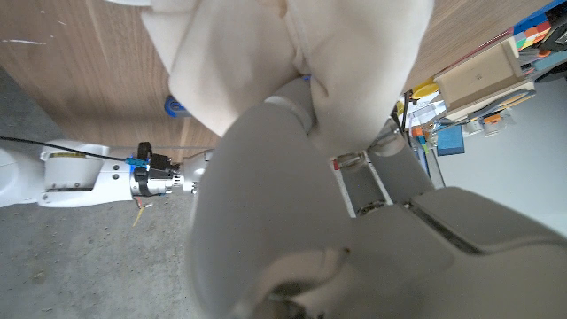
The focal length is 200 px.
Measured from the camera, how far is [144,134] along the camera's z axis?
46.4 centimetres

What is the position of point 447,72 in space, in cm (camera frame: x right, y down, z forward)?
(42.1, -23.0, 50.5)

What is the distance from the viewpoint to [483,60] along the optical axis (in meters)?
0.46

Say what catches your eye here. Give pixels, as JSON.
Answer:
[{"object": "cloth", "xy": [292, 53]}]

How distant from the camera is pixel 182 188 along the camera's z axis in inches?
13.71

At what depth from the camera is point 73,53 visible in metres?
0.25

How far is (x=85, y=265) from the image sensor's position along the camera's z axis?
55.8cm

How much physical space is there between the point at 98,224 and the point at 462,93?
1.06m

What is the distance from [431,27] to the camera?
328 mm

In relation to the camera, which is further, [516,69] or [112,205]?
[112,205]

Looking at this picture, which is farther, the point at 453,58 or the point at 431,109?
the point at 431,109

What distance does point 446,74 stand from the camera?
509 mm

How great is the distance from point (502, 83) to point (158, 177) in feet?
2.34

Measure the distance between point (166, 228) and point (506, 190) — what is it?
2.29m

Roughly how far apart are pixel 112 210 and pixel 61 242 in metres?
0.12

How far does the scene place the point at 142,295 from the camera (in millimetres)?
602

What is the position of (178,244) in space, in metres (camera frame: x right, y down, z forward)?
(-0.376, 0.244, 0.697)

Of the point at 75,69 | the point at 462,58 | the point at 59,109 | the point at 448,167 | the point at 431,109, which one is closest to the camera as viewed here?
the point at 75,69
